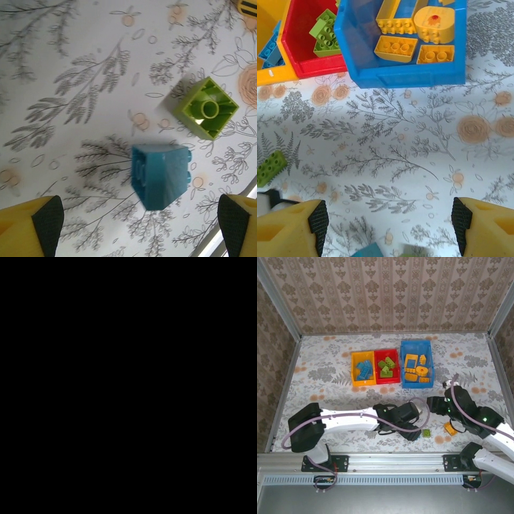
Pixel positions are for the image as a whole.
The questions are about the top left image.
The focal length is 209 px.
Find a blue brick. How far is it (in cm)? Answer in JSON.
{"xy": [160, 176], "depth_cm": 11.1}
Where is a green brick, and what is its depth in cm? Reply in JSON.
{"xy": [206, 107], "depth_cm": 15.2}
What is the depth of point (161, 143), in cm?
16.1
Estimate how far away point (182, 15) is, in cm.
16.2
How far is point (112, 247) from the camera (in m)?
0.154
